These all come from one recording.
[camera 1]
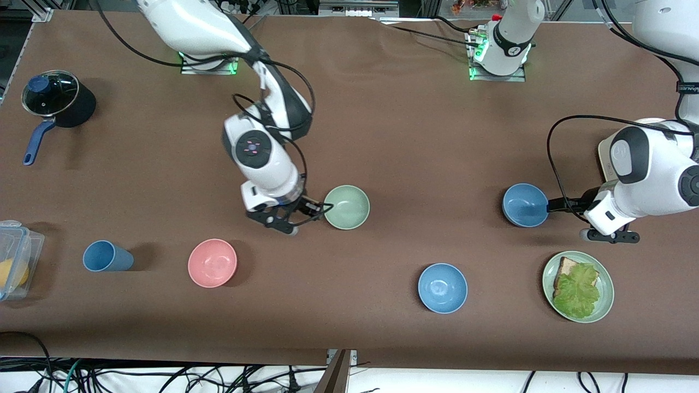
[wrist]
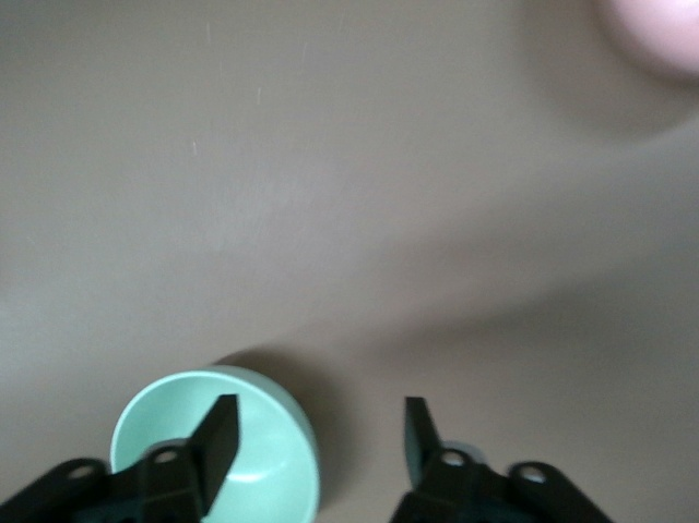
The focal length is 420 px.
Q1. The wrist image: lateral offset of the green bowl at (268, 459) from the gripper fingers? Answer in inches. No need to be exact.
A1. left 2

